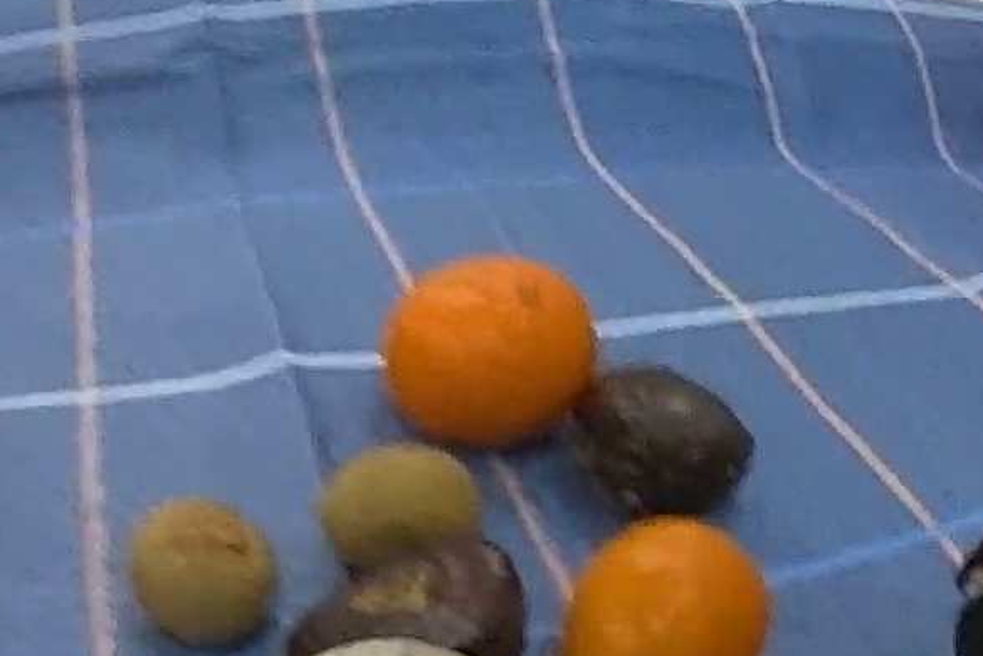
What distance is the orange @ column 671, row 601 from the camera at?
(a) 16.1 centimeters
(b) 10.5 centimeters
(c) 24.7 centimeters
(a) 16.1 centimeters

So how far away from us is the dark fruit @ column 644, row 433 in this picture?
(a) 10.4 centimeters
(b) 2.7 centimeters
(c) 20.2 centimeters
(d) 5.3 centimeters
(c) 20.2 centimeters

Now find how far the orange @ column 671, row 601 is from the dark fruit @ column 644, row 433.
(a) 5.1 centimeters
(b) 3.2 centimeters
(a) 5.1 centimeters

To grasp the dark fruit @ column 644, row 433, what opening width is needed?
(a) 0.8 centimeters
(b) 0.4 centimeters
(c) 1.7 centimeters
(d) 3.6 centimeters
(d) 3.6 centimeters

